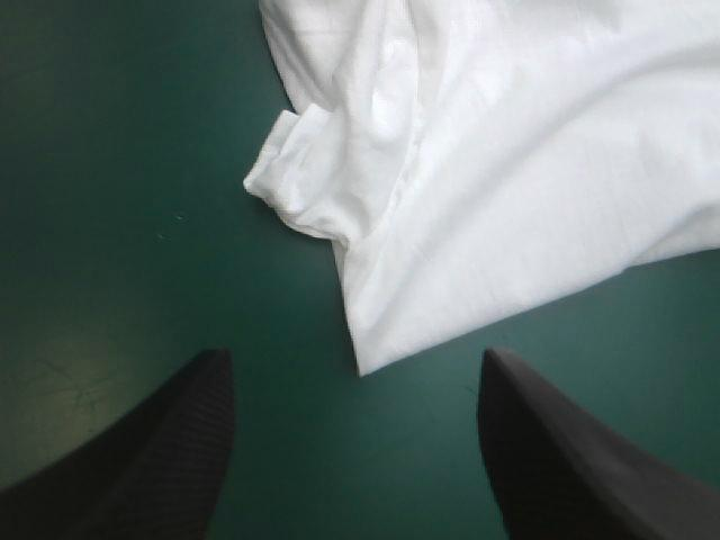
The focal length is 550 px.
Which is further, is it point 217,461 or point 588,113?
point 588,113

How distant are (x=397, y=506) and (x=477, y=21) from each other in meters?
0.257

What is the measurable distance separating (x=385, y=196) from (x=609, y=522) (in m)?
0.223

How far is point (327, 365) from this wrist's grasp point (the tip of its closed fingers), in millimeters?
172

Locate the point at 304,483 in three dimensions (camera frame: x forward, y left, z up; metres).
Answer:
(0.284, 0.026, -0.122)

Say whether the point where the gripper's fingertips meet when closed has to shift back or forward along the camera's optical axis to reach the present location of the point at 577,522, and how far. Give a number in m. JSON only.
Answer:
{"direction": "back", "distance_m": 0.047}

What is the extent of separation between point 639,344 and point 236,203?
22.6cm

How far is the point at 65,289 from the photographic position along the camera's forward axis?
285 mm

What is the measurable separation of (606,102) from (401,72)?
113 mm

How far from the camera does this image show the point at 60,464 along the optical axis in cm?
7.5

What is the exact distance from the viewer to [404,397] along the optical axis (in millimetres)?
290

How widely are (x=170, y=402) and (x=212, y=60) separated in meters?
0.244

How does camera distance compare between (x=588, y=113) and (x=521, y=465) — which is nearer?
(x=521, y=465)

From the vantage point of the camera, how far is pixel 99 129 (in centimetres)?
29.2

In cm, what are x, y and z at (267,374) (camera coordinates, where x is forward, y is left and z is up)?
(28.7, 4.5, -6.8)

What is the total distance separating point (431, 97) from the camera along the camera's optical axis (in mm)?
291

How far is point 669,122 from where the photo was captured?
0.987 feet

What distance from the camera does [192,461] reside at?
0.308ft

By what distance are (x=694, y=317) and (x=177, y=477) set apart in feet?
0.979

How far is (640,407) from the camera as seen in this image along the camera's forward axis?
0.970 feet

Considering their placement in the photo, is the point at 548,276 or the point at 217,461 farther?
the point at 548,276

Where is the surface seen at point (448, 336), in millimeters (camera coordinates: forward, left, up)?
(290, -48, -49)

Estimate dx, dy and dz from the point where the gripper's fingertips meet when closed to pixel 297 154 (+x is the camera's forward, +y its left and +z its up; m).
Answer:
(0.149, 0.030, 0.074)

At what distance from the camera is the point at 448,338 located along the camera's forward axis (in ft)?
0.953

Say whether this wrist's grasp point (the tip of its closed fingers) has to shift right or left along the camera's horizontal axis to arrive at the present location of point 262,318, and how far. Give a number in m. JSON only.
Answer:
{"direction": "left", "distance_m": 0.050}
